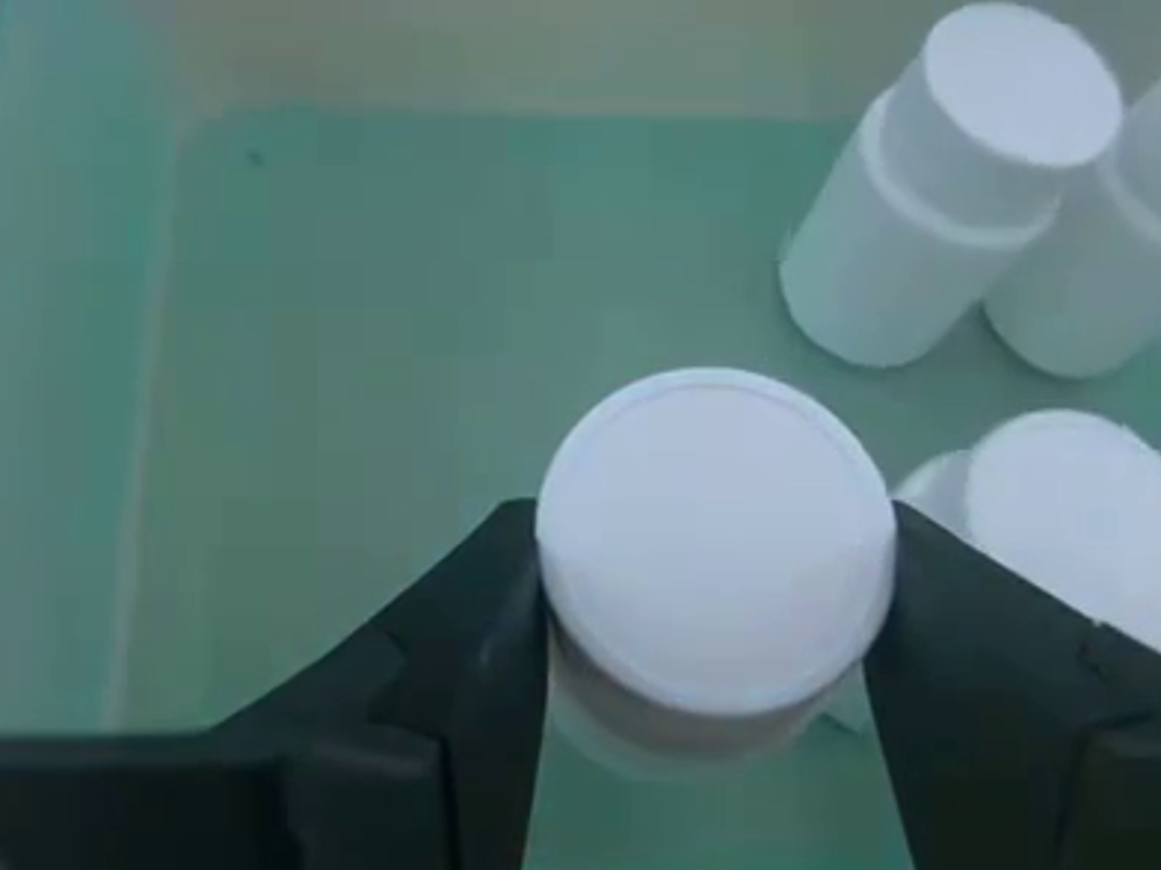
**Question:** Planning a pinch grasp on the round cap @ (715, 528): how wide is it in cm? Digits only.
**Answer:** 3

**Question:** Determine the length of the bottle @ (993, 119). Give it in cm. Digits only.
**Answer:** 7

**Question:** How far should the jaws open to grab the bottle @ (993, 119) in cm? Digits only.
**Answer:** 4

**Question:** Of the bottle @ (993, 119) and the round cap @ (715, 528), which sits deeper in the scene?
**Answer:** bottle

